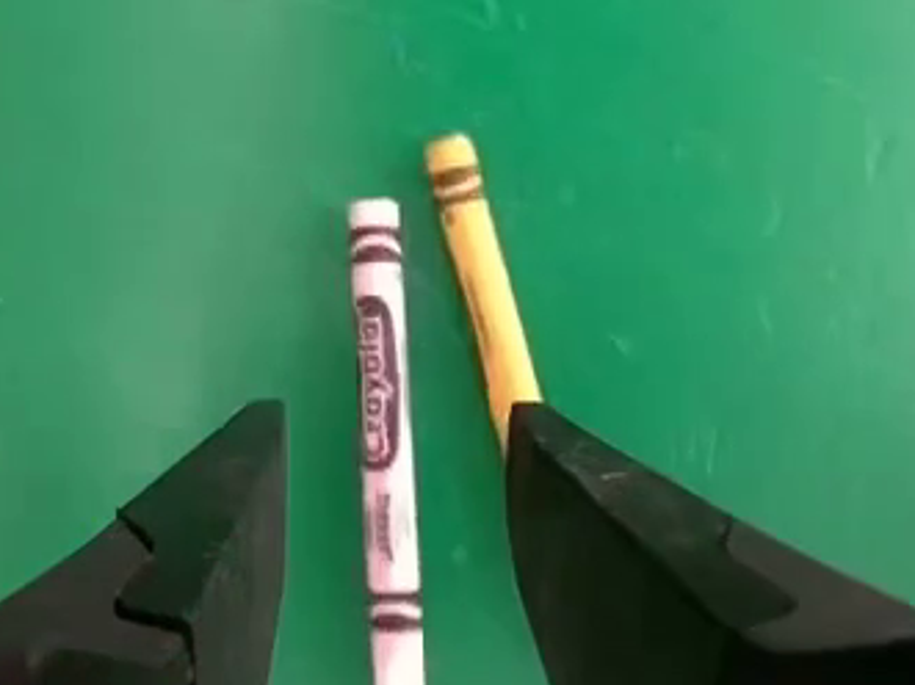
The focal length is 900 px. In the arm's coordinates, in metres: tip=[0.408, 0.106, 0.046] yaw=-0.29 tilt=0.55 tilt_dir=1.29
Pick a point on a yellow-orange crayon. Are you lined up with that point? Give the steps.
Yellow-orange crayon: pixel (482, 294)
Spot straight below the gripper: (393, 459)
Gap right in the image ≈ 0.015 m
Gap up in the image ≈ 0.027 m
Image right, in the arm's axes = (cos(yaw), sin(yaw)) = (cos(-0.29), sin(-0.29)) = (0.958, -0.286)
Image up, in the arm's axes = (-sin(yaw), cos(yaw)) = (0.286, 0.958)
Move = gap right * image right + gap up * image up = 0.015 * (0.958, -0.286) + 0.027 * (0.286, 0.958) = (0.022, 0.022) m
New position = tip + move = (0.408, 0.106) + (0.022, 0.022) = (0.430, 0.128) m
Distance to move = sqrt(0.022^2 + 0.022^2) = 0.031 m
Lined up (within 0.02 m)? 0.031 >= 0.02, so no
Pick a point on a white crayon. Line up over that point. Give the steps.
White crayon: pixel (380, 473)
Spot straight below the gripper: (393, 459)
Gap right in the image ≈ -0.002 m
Gap up in the image ≈ -0.003 m
Image right, in the arm's axes = (cos(yaw), sin(yaw)) = (cos(-0.29), sin(-0.29)) = (0.958, -0.286)
Image up, in the arm's axes = (-sin(yaw), cos(yaw)) = (0.286, 0.958)
Move = gap right * image right + gap up * image up = -0.002 * (0.958, -0.286) + (-0.003) * (0.286, 0.958) = (-0.003, -0.002) m
New position = tip + move = (0.408, 0.106) + (-0.003, -0.002) = (0.405, 0.104) m
Distance to move = sqrt((-0.003)^2 + (-0.002)^2) = 0.004 m
Lined up before the move (within 0.02 m)? 0.004 < 0.02, so yes
